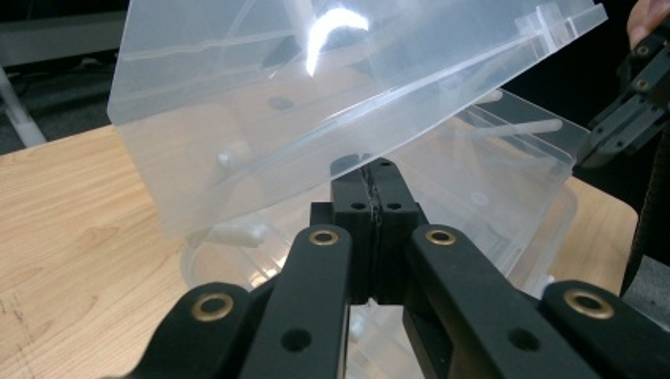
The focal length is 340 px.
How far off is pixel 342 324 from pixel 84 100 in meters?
1.996

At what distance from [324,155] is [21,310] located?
0.314m

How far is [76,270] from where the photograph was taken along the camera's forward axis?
11.93 inches

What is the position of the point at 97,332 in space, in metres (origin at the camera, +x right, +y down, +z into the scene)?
(-0.187, 0.114, 0.268)

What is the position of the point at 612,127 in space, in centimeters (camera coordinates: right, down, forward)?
(15.8, -3.5, 19.2)

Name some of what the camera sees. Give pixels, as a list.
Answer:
- tilted lid [332,101]

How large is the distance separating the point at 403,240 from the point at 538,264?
37.7 centimetres

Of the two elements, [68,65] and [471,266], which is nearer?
[471,266]

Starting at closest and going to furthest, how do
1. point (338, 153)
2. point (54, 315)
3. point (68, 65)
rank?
point (338, 153), point (54, 315), point (68, 65)

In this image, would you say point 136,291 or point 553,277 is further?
point 553,277

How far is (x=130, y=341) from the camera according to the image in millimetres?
266

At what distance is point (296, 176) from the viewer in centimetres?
11.4

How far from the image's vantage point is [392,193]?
3.74 inches

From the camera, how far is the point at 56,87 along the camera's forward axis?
5.369ft

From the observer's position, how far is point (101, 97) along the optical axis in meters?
1.640

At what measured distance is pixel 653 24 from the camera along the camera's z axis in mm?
207

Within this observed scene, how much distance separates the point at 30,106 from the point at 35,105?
2.2 cm

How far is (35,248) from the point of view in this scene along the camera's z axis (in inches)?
12.30
